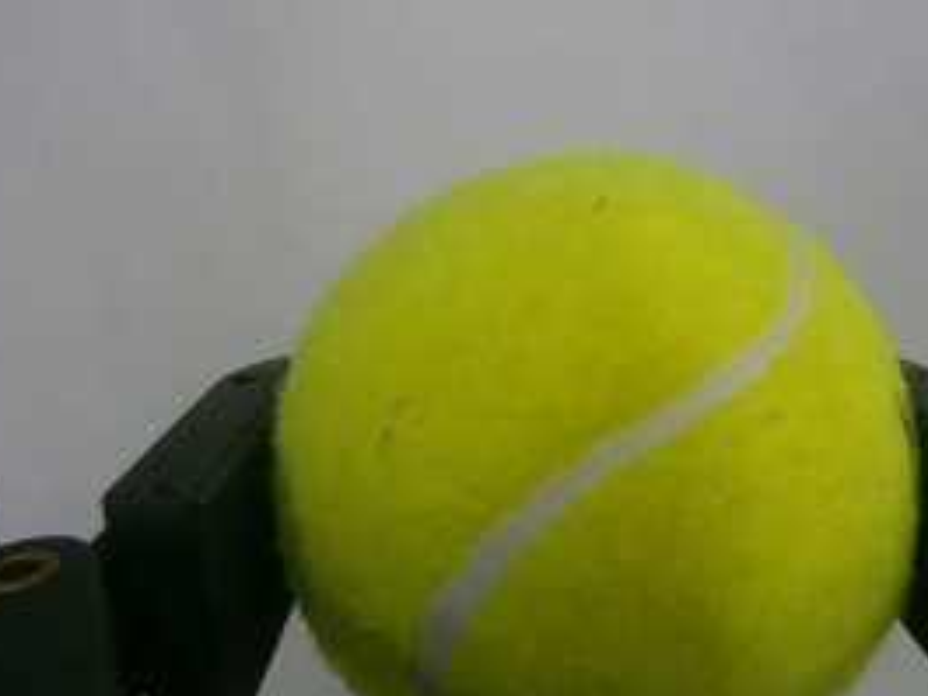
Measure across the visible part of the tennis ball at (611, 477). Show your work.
Actual span ≈ 6.3 cm
Opposite edges: (278, 477), (912, 477)
Span in pixels = 912 - 278 = 634 px
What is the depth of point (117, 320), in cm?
20.5
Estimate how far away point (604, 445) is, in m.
0.064
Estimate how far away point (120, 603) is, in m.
0.071
